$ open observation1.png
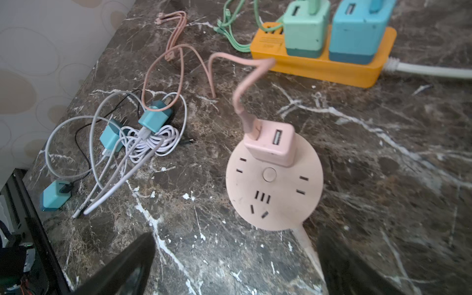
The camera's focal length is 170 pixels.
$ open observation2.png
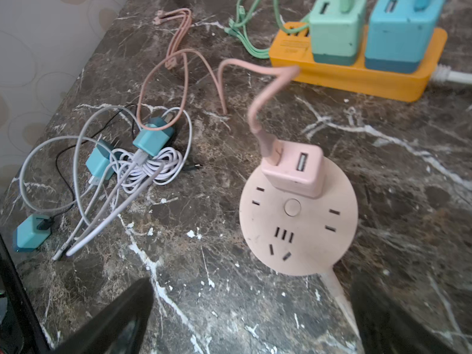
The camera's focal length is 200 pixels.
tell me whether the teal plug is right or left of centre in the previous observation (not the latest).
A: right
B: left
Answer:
A
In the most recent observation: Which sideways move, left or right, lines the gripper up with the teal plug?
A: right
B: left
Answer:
A
